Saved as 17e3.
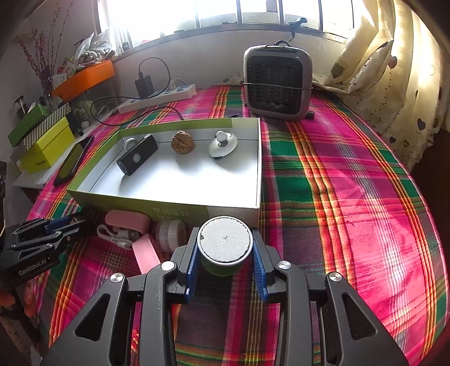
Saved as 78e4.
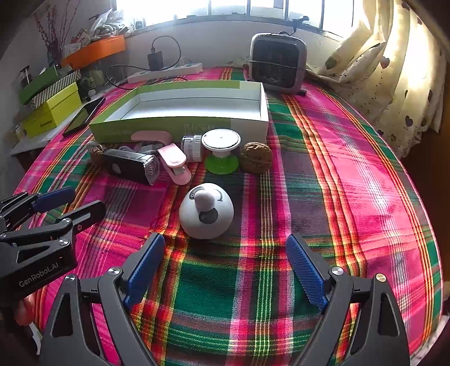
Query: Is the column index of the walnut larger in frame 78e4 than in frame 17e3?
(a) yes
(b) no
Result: a
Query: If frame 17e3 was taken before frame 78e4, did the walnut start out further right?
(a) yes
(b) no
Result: b
